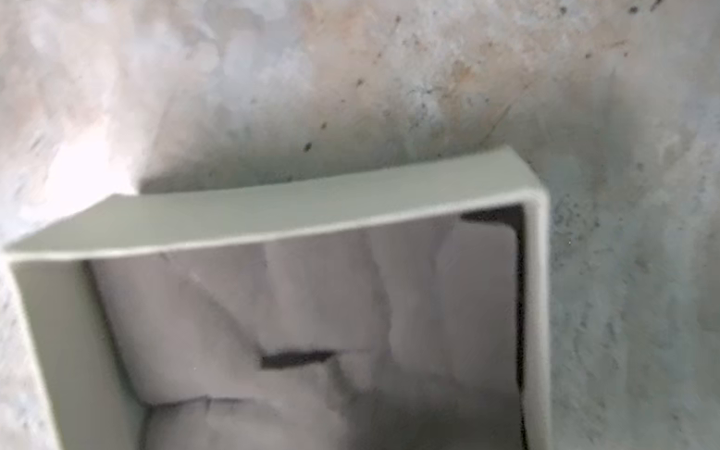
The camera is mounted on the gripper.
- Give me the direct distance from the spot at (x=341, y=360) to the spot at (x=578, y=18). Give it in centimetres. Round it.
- 7 centimetres
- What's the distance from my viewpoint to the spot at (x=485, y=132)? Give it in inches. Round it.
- 4 inches
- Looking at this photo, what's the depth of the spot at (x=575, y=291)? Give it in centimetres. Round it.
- 12 centimetres
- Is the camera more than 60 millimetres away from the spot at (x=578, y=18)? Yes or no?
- Yes
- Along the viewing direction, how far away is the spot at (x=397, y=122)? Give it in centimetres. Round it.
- 11 centimetres
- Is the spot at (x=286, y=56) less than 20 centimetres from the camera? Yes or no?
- Yes
